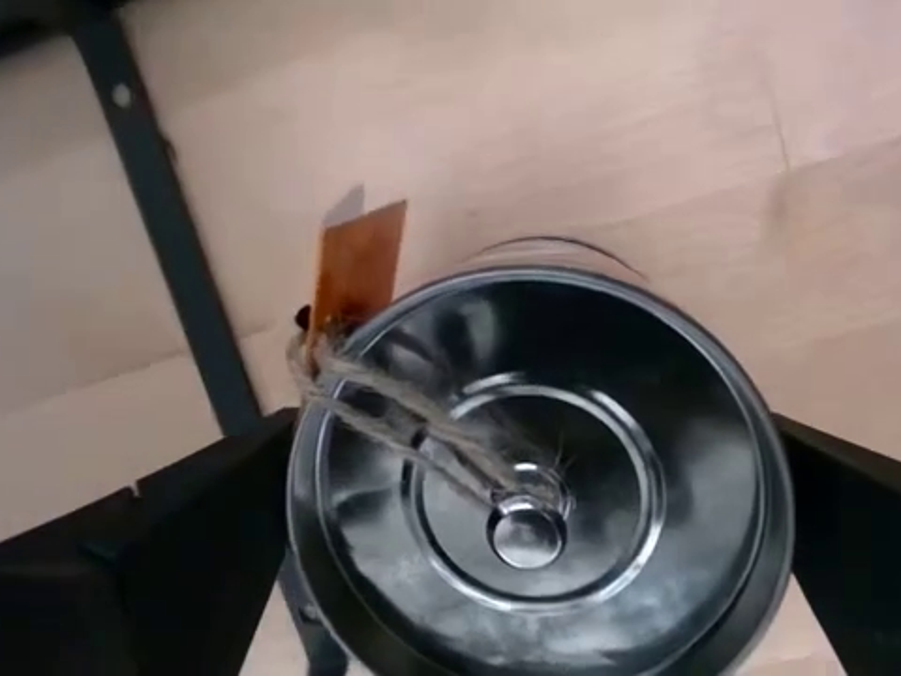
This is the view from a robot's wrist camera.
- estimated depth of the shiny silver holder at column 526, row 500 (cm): 8.8
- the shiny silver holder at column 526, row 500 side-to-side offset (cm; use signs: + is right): -0.4
